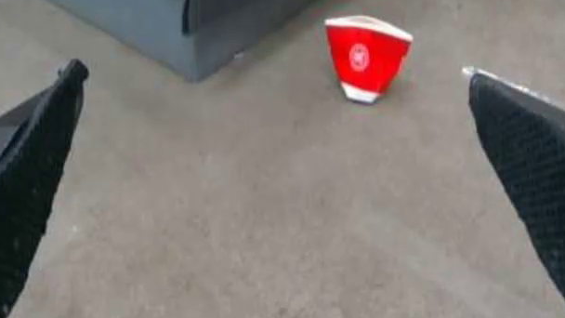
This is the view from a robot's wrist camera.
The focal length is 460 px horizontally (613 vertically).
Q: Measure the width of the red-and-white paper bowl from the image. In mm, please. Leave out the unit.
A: 128
